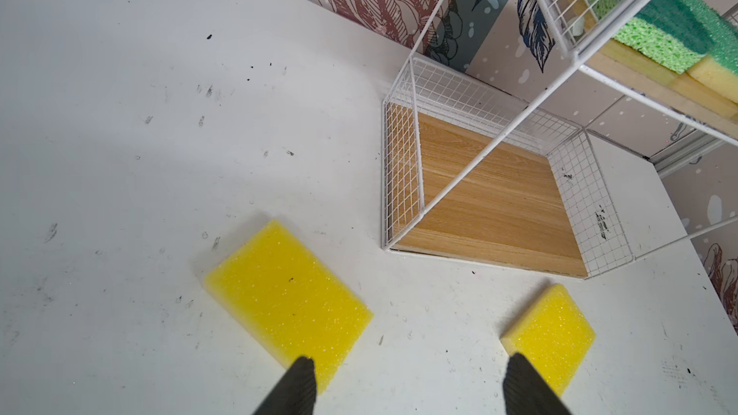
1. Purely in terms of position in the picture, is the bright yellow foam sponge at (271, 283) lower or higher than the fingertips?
higher
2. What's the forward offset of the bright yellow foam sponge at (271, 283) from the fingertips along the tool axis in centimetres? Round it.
13 cm
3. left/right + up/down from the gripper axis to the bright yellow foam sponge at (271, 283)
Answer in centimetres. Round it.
left by 10 cm; down by 9 cm
